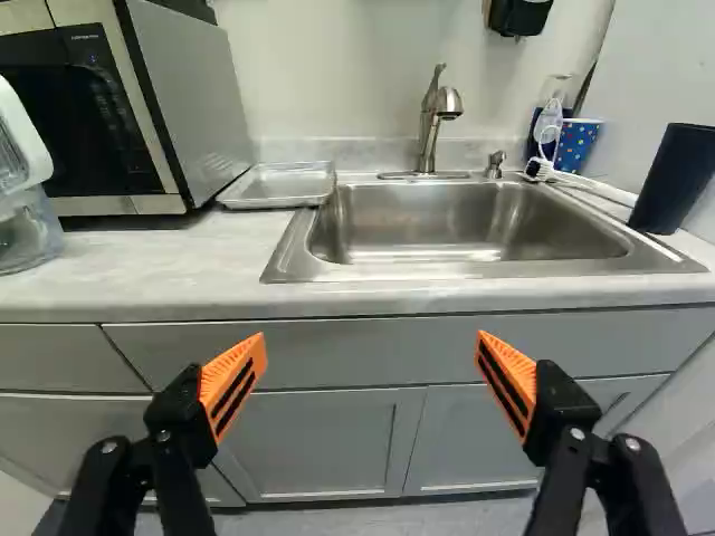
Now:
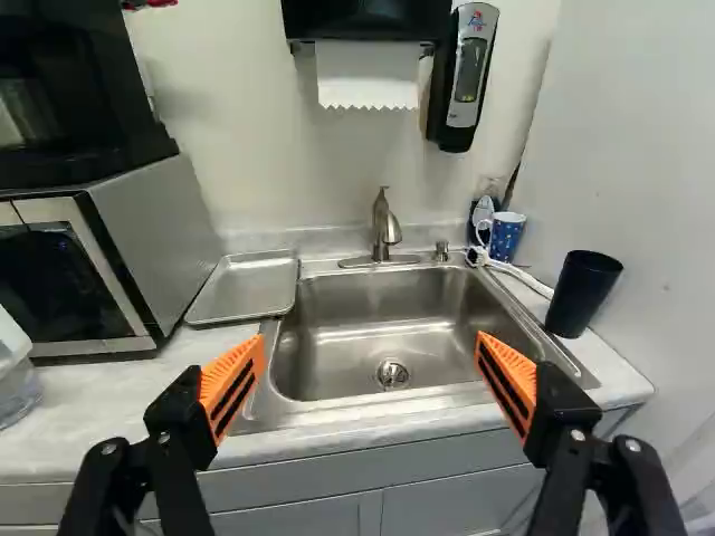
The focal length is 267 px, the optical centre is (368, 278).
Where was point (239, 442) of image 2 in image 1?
[274, 290]
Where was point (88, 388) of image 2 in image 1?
[114, 246]
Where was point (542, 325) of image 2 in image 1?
[626, 223]
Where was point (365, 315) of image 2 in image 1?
[404, 236]
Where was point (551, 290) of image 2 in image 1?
[635, 191]
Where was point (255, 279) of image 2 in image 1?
[289, 183]
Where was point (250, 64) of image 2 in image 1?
out of view
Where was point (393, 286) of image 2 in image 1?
[438, 202]
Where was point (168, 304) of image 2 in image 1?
[199, 173]
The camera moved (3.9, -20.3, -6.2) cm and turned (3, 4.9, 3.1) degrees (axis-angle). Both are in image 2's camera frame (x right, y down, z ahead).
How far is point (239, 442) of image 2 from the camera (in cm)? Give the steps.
In image 1: (274, 290)
Lens distortion: small
Corrected for the turn = (274, 290) rotated by (-3, -4.9, -3.1) degrees = (248, 311)
Disparity in y = 311 - 442 = -131 px
Pixels from centre = 311 - 278 = 33 px
Depth = (focal length · move down - pixels from centre · move ahead) / disparity = (267 · (-20.3) - 33 · (-6.2)) / (-131) = (-5420.1 - (-204.6)) / (-131) = -5215.5 / (-131) = 39.8 cm
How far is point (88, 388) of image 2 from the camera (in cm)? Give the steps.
In image 1: (114, 246)
Lens distortion: too large to triangulate
Estimated depth ≈ 45.9 cm
